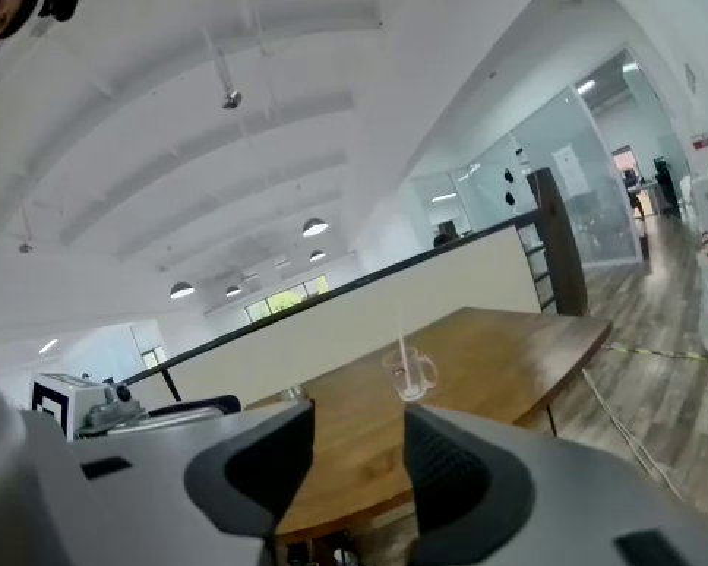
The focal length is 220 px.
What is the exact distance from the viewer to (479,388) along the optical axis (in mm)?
369

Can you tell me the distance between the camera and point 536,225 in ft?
3.872

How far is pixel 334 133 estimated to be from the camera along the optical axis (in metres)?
3.426

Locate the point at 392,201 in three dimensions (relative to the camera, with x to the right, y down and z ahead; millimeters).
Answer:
(670, -1432, 3702)

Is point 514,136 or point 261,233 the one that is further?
point 261,233

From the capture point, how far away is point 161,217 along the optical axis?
3.209 metres

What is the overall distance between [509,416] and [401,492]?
0.199 metres

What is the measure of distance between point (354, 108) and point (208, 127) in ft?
7.189

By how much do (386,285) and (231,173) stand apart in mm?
3725

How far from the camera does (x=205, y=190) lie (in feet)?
10.765

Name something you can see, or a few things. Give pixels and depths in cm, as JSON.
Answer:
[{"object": "cup", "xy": [413, 379], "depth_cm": 41.6}]

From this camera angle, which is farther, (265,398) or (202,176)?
(202,176)

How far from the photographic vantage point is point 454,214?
388.5 cm

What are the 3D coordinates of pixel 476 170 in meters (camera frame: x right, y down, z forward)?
(2.340, -2.202, 3.705)

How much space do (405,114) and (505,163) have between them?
2191 millimetres

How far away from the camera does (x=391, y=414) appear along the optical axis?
412 mm

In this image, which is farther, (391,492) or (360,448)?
(360,448)

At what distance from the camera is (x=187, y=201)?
128.49 inches
